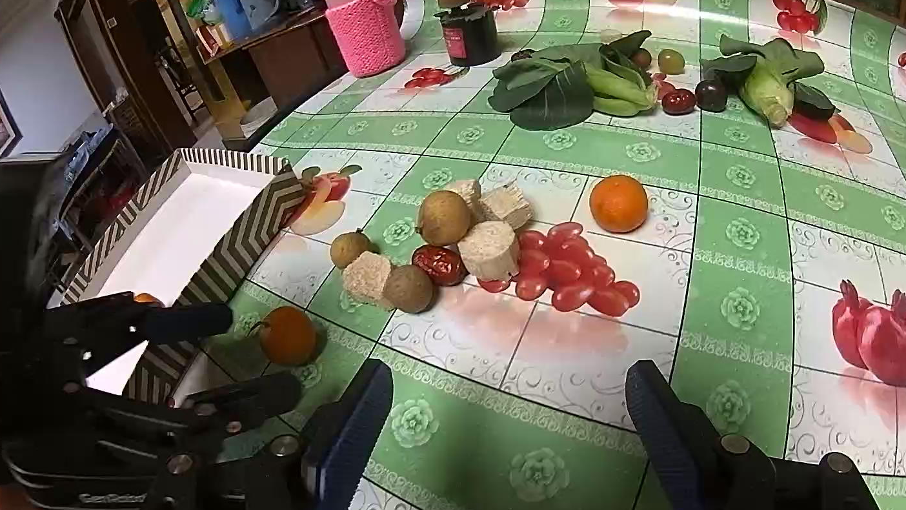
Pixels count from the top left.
[request] Would the centre of the photo get closer to the brown fruit @ (288,336) if the brown fruit @ (288,336) were nudged slightly leftward?
[reply] No.
[request] From the camera's view, is it untrue that the orange @ (617,199) is not to the right of the brown fruit @ (288,336)?
[reply] Yes.
[request] Taking the top-left corner as the origin, which would have the maximum y pixel coordinate, the brown fruit @ (288,336) or the orange @ (617,199)?
[reply] The brown fruit.
